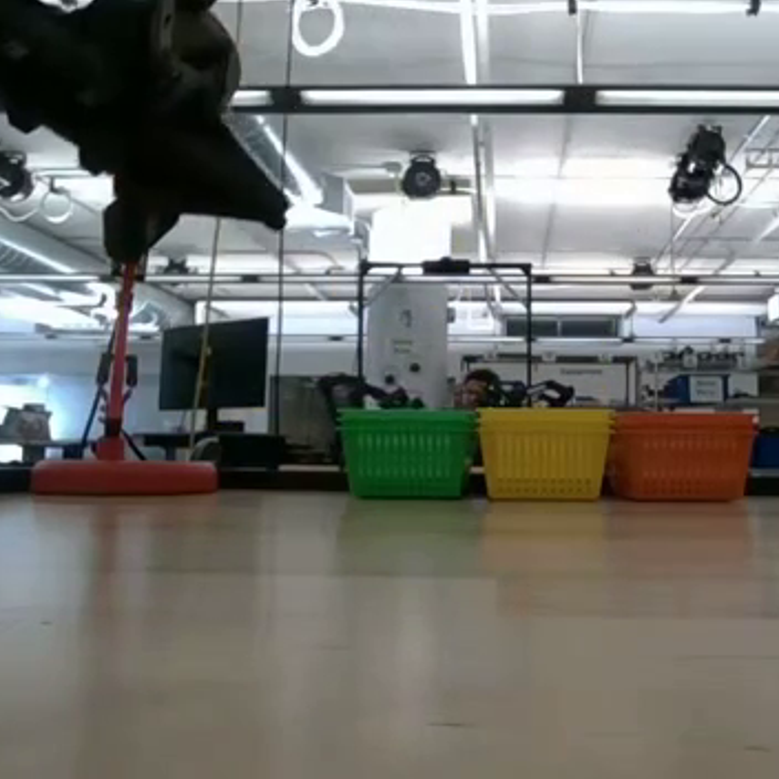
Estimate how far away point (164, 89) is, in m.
0.362
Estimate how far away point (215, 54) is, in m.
0.428
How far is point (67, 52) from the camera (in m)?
0.363
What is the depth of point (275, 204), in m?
0.395
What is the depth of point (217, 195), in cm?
39.7
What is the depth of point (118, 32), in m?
0.317
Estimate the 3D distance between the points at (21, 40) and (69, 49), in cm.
2.2
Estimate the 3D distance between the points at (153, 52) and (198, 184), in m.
0.070
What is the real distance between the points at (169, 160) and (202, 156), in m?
0.017
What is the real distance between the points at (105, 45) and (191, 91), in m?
0.050
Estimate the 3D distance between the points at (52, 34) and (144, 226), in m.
0.118
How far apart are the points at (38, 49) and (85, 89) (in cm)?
3.1
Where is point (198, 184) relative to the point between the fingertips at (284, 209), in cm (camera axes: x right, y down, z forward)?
-4.6, -1.2, -0.7
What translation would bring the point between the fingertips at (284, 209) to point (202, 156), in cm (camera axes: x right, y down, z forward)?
-3.3, -2.0, -3.1
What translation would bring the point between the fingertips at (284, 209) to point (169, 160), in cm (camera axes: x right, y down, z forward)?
-4.9, -1.7, -3.3
